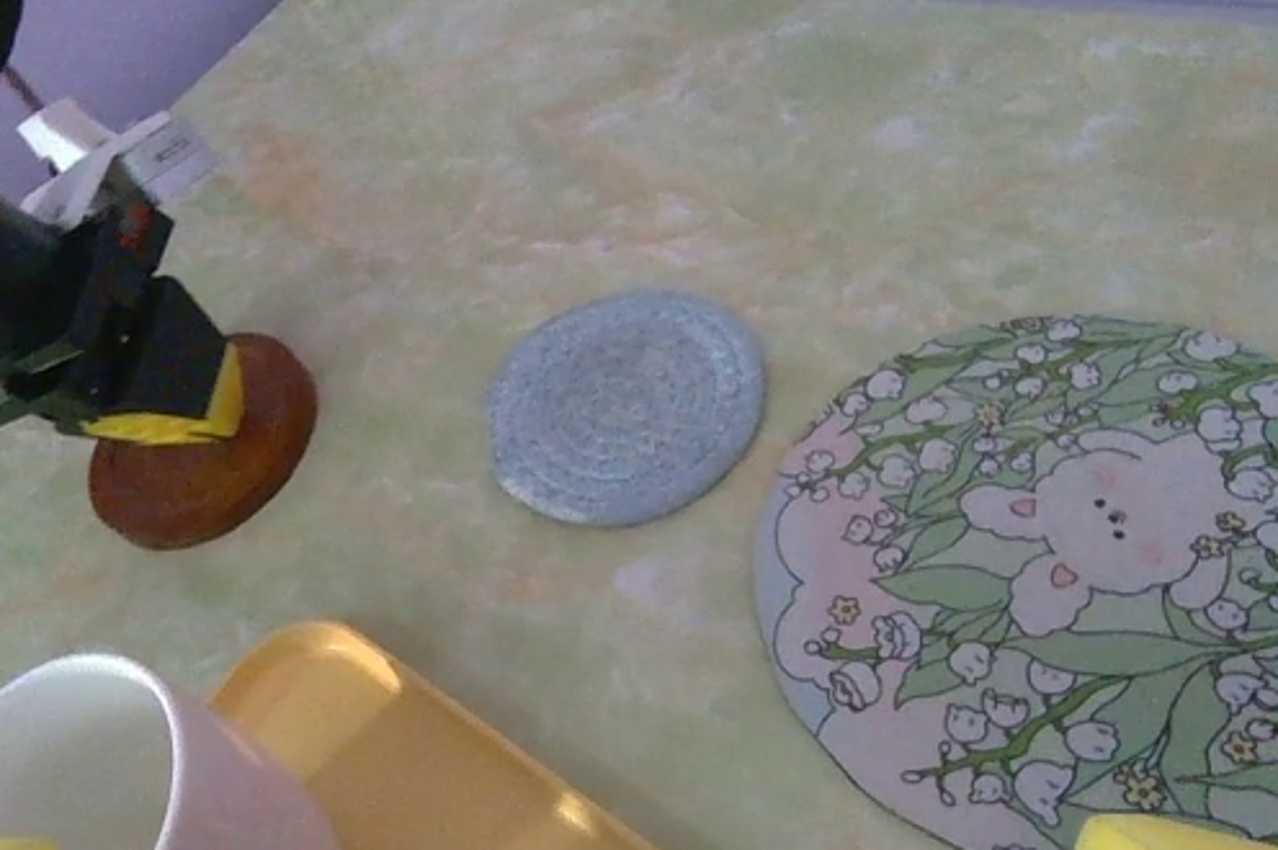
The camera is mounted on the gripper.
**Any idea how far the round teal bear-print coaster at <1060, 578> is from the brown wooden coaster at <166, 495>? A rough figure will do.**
about 33 cm

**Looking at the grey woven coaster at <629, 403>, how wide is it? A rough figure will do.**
about 10 cm

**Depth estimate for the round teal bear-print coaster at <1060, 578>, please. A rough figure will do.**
about 28 cm

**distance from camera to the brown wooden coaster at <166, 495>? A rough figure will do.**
about 41 cm

